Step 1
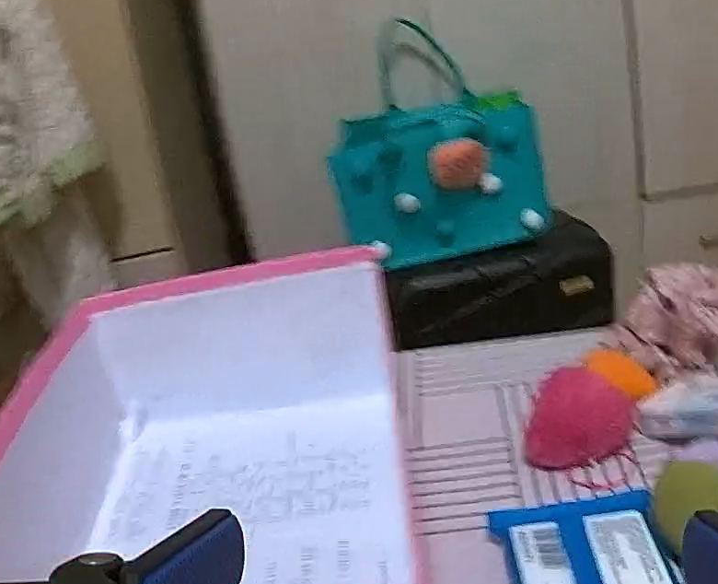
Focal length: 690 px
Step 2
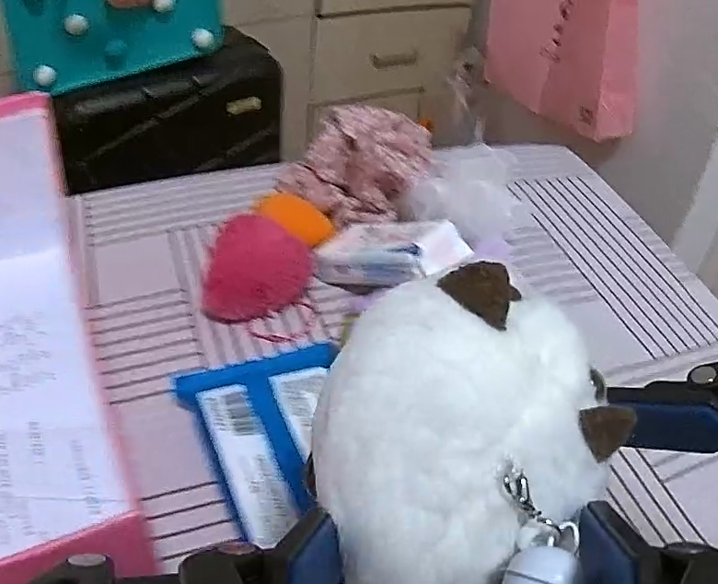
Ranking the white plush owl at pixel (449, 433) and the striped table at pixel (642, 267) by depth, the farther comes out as the striped table.
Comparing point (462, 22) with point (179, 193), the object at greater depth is point (462, 22).
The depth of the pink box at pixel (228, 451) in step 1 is 43.0 cm.
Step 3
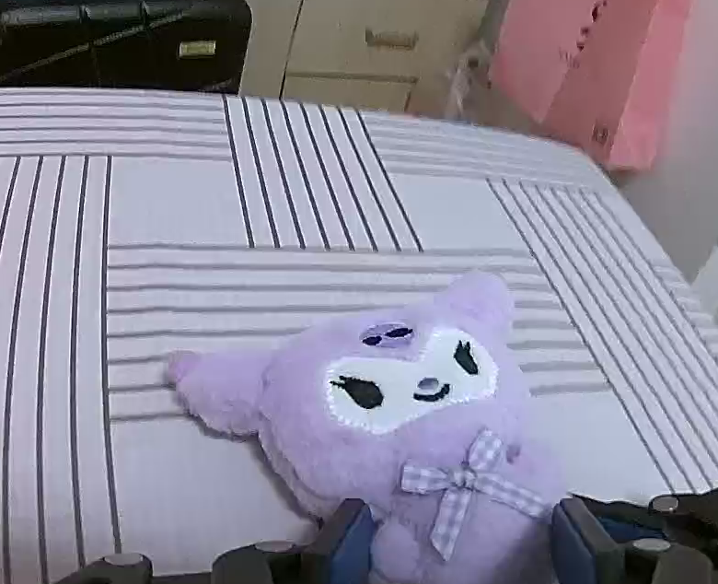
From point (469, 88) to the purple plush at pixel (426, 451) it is 104.3 cm.
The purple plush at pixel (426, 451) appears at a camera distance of 15.6 cm.
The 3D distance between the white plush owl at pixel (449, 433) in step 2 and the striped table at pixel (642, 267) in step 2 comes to 35.6 cm.
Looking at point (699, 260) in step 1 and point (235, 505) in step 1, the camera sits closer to point (235, 505) in step 1.
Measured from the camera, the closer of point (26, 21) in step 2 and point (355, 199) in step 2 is point (355, 199) in step 2.
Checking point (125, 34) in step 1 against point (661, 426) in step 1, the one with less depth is point (661, 426) in step 1.
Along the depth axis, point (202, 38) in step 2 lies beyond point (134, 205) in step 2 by 44.3 cm.
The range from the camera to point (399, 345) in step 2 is 14.7 cm.
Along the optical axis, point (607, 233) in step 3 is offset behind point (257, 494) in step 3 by 15.3 cm.
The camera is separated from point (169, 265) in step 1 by 127.4 cm.
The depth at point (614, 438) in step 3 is 22.3 cm.
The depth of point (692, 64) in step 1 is 105.8 cm.
